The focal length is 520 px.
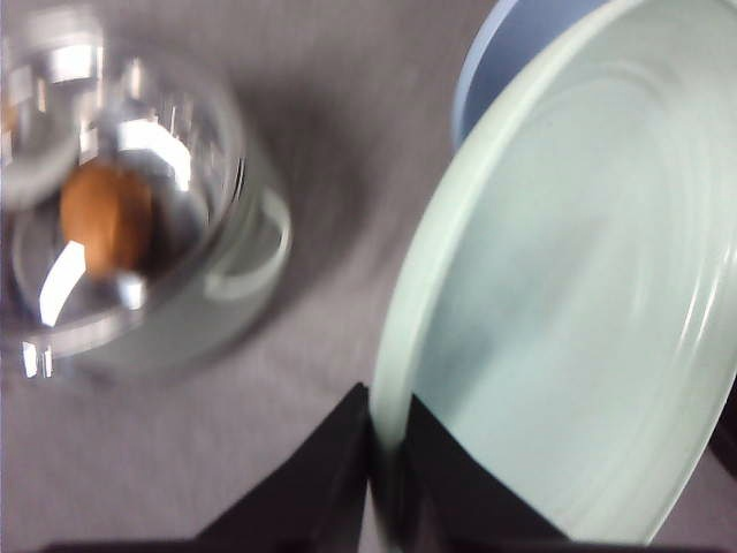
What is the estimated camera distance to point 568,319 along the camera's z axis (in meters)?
0.173

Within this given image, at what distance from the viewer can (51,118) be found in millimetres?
300

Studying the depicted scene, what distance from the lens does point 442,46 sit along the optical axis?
51.3 cm

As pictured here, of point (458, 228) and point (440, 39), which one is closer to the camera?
point (458, 228)

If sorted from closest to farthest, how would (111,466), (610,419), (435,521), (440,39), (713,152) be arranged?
(435,521)
(713,152)
(610,419)
(111,466)
(440,39)

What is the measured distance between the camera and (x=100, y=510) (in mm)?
392

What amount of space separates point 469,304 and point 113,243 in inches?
12.01

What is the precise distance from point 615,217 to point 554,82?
6.8cm

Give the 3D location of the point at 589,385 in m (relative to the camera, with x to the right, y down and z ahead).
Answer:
(0.075, 0.039, 0.186)

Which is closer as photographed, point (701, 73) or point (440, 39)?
point (701, 73)

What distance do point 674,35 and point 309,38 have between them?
454 mm

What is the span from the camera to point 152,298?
0.987ft

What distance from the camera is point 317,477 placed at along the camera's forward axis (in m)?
0.082

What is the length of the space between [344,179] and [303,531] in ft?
1.384

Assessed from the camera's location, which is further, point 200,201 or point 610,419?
point 200,201

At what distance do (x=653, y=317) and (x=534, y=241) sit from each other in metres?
0.080

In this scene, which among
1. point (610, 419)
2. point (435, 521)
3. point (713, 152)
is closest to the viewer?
point (435, 521)

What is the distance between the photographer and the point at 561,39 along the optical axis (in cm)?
10.6

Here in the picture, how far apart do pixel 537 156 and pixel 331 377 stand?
308 mm

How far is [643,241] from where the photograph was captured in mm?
182

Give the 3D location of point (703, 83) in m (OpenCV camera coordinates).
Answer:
(0.096, -0.057, 0.155)

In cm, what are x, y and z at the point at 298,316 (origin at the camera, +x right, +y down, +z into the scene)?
(-6.6, 3.4, 43.1)

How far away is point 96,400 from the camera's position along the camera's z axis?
1.377ft
